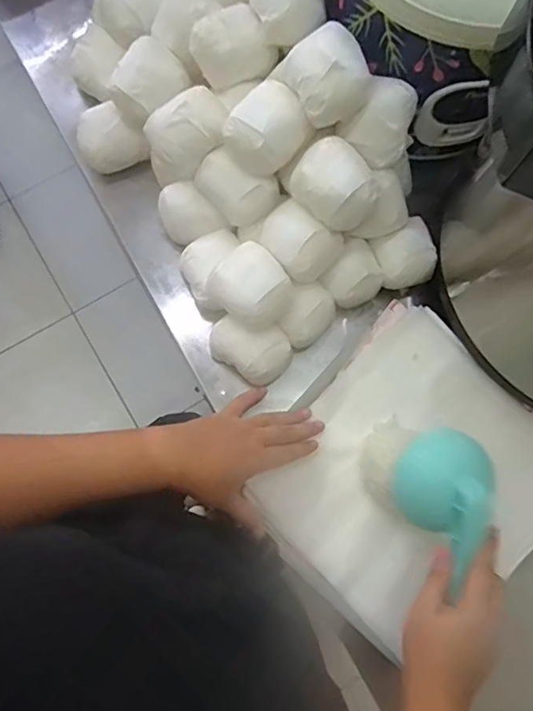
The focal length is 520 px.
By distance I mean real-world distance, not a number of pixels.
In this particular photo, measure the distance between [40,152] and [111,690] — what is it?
1897 mm

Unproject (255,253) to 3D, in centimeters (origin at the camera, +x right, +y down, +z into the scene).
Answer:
(-1.1, -10.1, 52.2)

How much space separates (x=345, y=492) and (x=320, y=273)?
9.19 inches

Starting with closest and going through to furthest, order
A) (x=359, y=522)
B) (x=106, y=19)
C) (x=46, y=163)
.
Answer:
(x=359, y=522)
(x=106, y=19)
(x=46, y=163)

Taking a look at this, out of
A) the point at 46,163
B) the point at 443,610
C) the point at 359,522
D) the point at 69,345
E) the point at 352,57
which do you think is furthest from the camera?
the point at 46,163

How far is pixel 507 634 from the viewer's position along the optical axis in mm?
516

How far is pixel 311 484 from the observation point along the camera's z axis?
549mm

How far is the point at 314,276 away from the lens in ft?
1.798

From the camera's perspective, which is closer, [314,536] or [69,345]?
[314,536]

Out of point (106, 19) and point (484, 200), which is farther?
point (106, 19)

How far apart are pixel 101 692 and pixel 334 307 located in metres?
0.410

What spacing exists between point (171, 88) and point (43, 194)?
1.116 metres

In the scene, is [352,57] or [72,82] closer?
[352,57]

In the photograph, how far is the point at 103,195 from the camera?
62.8 centimetres

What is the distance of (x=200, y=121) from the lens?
534 mm

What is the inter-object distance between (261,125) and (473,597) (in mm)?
461

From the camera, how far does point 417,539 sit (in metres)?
0.531

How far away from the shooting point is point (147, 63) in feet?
1.820

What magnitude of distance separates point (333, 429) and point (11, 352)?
1.199m

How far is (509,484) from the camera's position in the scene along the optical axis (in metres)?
0.562

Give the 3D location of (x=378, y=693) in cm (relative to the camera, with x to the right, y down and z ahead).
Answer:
(11.4, 34.5, 52.2)

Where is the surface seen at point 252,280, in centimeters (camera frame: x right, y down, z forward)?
(-1.3, -7.1, 50.4)

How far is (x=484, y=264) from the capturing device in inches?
21.01
